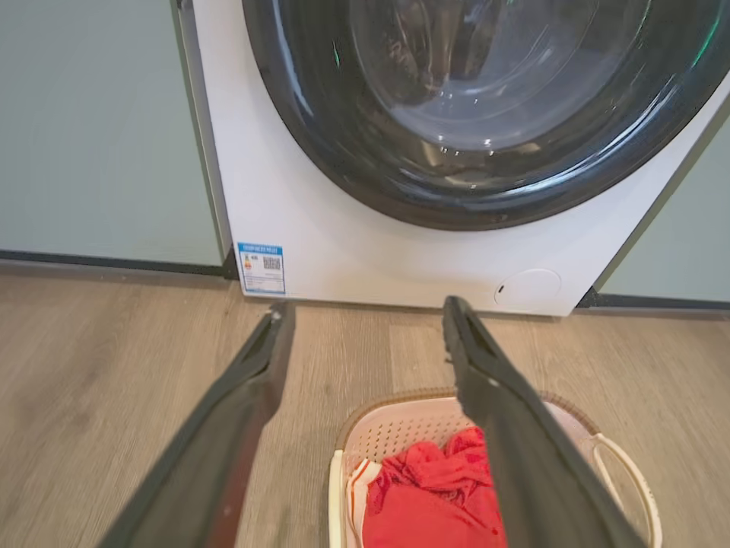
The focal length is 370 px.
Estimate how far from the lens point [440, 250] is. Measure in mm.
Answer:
About 570 millimeters.
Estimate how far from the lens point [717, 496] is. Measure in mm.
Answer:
About 506 millimeters.
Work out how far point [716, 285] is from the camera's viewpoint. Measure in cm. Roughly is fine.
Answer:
About 67 centimeters.
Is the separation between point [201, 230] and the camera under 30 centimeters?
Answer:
No.
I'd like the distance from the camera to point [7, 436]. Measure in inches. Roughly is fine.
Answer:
About 19 inches.
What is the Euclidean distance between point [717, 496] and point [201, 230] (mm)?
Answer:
About 859 millimeters.
